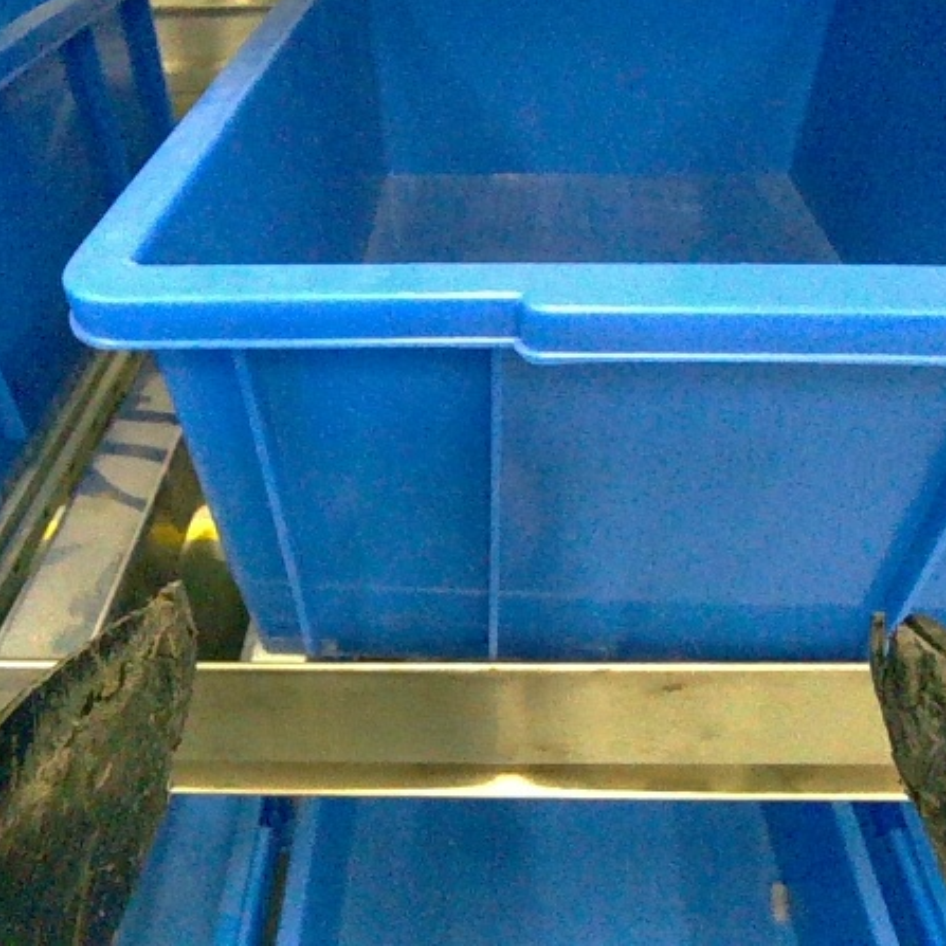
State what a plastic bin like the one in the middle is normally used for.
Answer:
Storing and sorting items.
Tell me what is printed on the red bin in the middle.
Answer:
The bin is blue, with no visible print.
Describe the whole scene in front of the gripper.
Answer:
A blue plastic bin sits on a rack with metal rails, and its visible interior looks empty. Parts of other blue bins can be seen to the left and below. Two dark, worn gripper fingers reach in from the left and right edges.
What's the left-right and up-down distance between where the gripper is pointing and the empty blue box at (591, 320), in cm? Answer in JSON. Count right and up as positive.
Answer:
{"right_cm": 2.0, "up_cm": 0.0}
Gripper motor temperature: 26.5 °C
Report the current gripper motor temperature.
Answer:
The gripper motor temperature is 26.5 °C.
